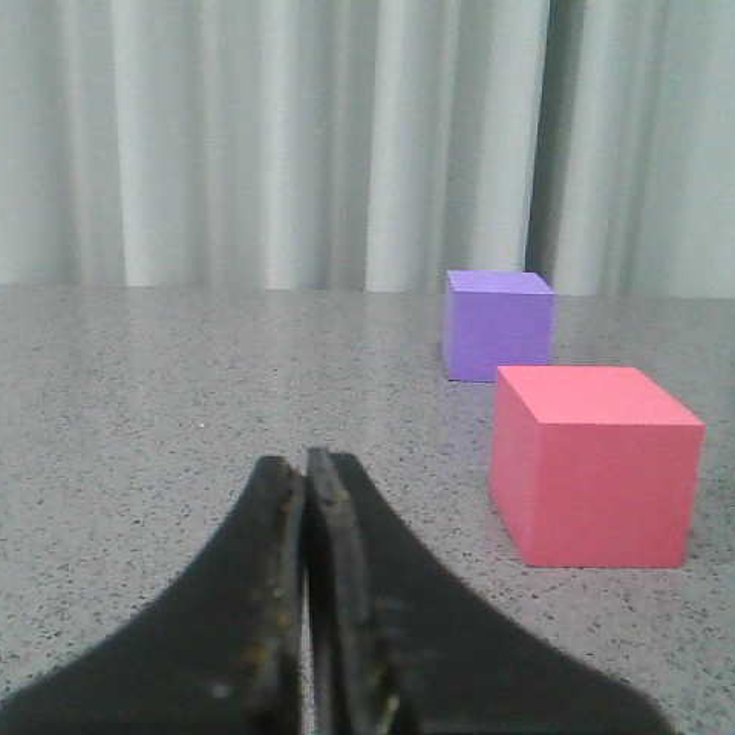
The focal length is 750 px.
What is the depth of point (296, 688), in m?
0.07
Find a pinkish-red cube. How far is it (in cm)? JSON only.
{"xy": [596, 447], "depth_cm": 27.6}
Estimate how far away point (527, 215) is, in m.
0.69
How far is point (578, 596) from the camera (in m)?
0.27
